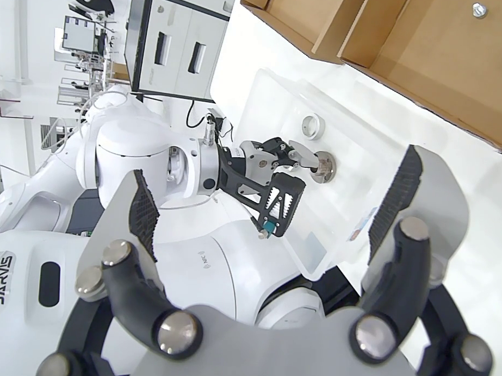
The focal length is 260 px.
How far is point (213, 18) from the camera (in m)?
0.944
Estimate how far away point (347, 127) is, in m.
0.418
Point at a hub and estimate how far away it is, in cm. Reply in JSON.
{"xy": [326, 166], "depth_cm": 43.1}
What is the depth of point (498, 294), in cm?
25.6
